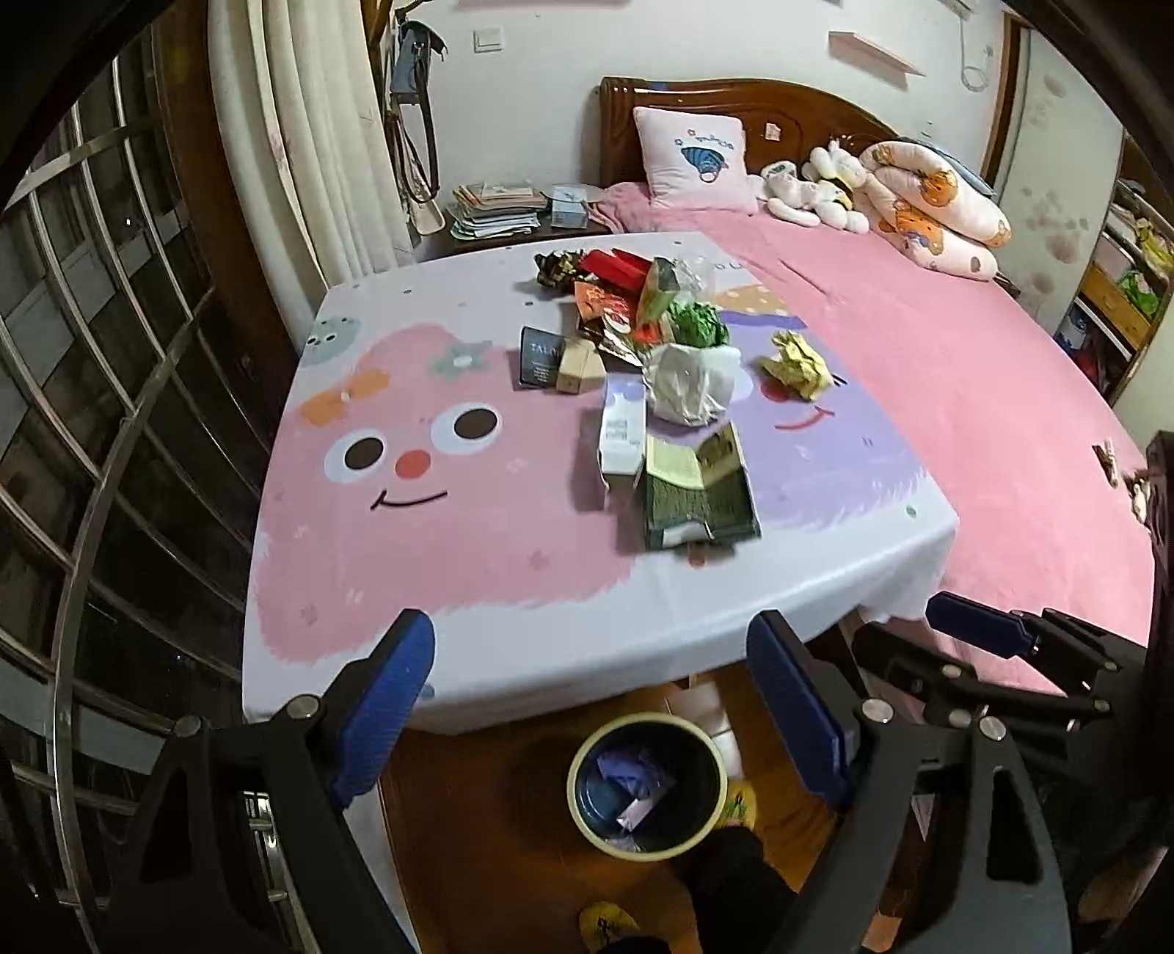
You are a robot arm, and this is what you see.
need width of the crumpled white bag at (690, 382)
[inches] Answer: roughly 3.1 in
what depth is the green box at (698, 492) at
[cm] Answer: Approximately 34.3 cm.
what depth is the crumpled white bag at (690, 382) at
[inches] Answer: Close to 14.5 in.
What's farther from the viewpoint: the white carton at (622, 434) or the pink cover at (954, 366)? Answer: Farther: the pink cover
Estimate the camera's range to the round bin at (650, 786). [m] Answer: Approximately 0.717 m.
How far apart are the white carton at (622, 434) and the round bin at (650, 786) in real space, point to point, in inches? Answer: Best guess: 27.6 in.
